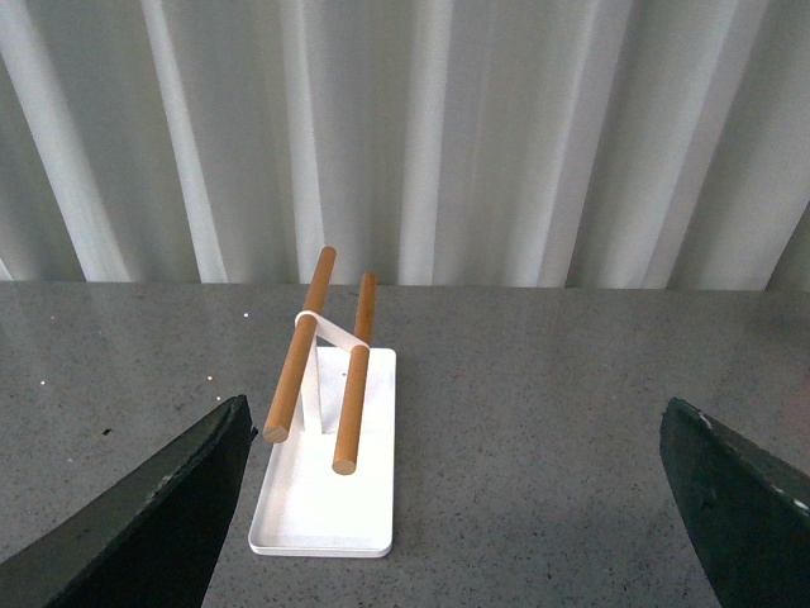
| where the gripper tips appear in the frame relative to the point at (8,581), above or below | above |
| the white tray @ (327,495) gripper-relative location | 7 centimeters left; 27 centimeters down; 21 centimeters forward |
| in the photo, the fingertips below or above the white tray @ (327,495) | above |
